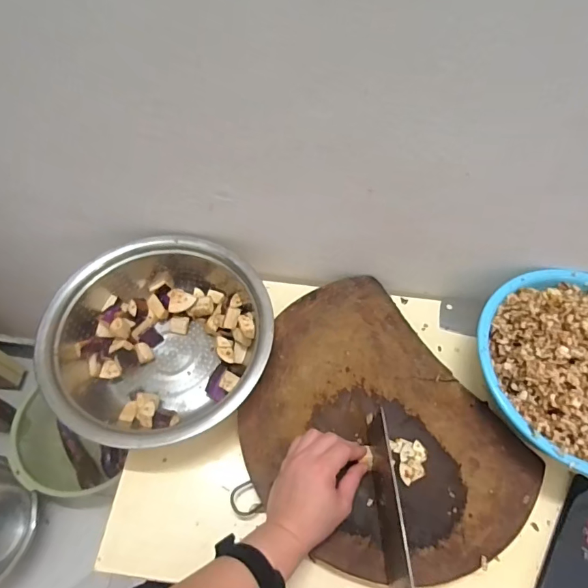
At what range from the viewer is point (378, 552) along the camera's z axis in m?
0.463

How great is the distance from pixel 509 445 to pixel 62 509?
2.916 feet

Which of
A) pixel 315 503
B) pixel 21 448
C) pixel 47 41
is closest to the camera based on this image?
pixel 315 503

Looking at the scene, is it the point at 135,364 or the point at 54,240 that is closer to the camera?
the point at 135,364

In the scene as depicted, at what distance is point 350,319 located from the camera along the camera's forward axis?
60.7 centimetres

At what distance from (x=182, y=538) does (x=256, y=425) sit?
14.8 centimetres

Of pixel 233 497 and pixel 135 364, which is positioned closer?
pixel 233 497

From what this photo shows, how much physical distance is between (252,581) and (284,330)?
0.301 metres

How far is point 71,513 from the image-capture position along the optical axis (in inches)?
36.05

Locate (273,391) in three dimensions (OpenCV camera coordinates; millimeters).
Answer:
(-26, 125, 552)

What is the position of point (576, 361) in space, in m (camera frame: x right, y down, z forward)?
(0.321, 0.077, 0.488)

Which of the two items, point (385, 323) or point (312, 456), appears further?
point (385, 323)

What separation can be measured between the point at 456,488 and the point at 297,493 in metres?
0.194

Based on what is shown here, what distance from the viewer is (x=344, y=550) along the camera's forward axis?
0.463 metres

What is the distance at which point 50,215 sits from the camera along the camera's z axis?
1.122 metres

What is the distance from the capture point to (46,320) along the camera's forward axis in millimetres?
537

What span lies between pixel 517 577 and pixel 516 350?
10.06 inches

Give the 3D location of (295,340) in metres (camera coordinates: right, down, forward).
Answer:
(0.001, 0.064, 0.591)

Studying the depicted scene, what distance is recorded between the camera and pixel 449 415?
544 mm

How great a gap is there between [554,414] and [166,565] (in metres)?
0.462

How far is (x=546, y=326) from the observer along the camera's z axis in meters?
0.506

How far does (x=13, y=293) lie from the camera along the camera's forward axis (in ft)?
3.640

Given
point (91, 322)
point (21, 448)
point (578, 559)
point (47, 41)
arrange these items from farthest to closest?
point (47, 41), point (21, 448), point (91, 322), point (578, 559)
